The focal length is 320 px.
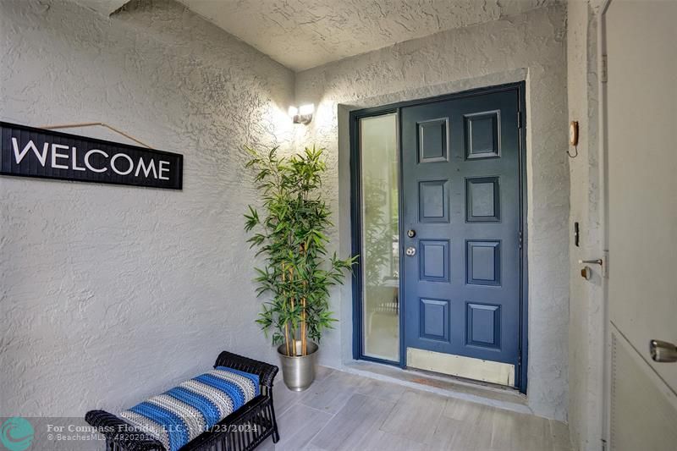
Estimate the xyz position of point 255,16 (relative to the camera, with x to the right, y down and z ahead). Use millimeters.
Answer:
(-531, -1346, 2080)

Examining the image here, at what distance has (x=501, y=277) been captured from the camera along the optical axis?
2.27m

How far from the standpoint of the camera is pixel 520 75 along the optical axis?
82.8 inches

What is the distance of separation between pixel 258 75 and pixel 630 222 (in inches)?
95.5

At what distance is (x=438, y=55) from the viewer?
227cm

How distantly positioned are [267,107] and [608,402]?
2.66 meters

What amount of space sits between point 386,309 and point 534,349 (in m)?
1.08

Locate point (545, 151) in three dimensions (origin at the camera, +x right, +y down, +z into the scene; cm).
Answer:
(126, -46, 197)

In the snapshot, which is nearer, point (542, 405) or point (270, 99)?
point (542, 405)

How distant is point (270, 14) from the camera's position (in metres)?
2.07

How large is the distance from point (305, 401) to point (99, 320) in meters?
1.38

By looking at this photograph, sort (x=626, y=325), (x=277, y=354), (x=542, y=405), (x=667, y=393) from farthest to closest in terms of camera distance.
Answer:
(x=277, y=354), (x=542, y=405), (x=626, y=325), (x=667, y=393)

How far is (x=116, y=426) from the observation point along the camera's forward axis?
4.41 ft

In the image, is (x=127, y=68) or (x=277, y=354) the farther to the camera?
(x=277, y=354)

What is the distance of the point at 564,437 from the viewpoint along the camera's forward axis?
1.83 meters

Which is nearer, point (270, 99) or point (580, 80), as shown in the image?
point (580, 80)

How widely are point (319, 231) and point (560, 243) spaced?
158cm

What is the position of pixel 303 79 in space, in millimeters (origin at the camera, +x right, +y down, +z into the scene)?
(-308, -1274, 2828)

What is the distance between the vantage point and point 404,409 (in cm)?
214

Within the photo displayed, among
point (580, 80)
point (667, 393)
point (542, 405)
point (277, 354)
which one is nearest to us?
point (667, 393)

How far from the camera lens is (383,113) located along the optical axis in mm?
2664

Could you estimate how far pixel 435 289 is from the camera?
8.13ft

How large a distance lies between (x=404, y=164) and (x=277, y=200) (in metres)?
1.03
